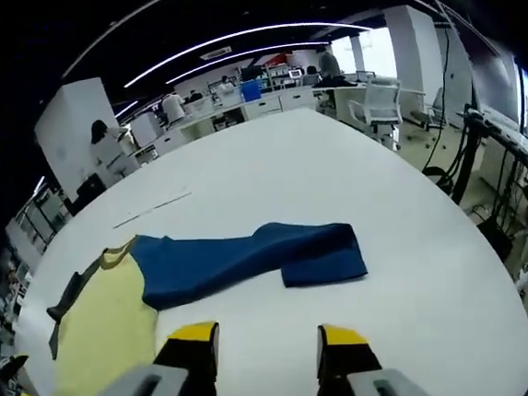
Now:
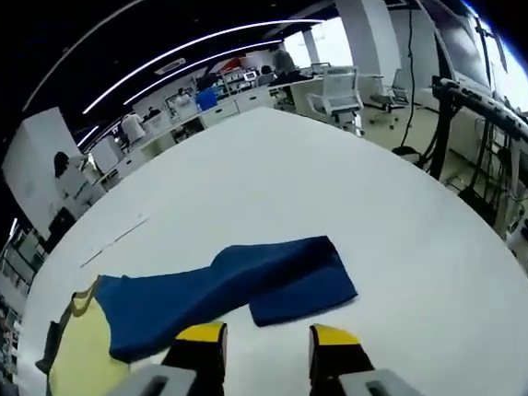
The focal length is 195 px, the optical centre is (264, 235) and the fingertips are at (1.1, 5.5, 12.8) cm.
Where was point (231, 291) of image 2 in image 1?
[267, 257]
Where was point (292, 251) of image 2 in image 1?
[320, 232]
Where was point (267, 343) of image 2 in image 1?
[291, 303]
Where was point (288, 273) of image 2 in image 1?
[315, 248]
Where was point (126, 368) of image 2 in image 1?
[154, 315]
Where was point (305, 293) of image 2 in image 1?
[326, 265]
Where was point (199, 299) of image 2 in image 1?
[237, 262]
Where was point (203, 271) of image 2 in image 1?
[244, 239]
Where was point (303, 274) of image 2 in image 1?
[327, 251]
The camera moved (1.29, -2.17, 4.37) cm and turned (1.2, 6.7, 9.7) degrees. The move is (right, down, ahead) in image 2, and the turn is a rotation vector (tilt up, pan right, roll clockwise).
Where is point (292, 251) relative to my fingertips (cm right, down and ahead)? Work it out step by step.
Match in image 1: (320, 232)
Lens distortion: too large to triangulate
Depth ≈ 16.4 cm
Right of the camera = (x - centre x) * depth / focal length = (292 - 264) * 16.4 / 195 = 2.4 cm
Down from the camera = (y - centre y) * depth / focal length = (251 - 235) * 16.4 / 195 = 1.3 cm
From the fingertips = (right, down, depth) - fingertips = (2.4, 1.3, 16.4) - (1.1, 5.5, 12.8) = (1.3, -4.2, 3.6) cm
Would closing now pinch that exact spot? no
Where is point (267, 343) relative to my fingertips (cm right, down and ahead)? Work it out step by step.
Match in image 1: (291, 303)
Lens distortion: too large to triangulate
Depth ≈ 13.9 cm
Right of the camera ≈ 0.3 cm
Down from the camera ≈ 8.6 cm
From the fingertips = (right, down, depth) - fingertips = (0.3, 8.6, 13.9) - (1.1, 5.5, 12.8) = (-0.8, 3.1, 1.1) cm
Would closing now pinch that exact spot? no
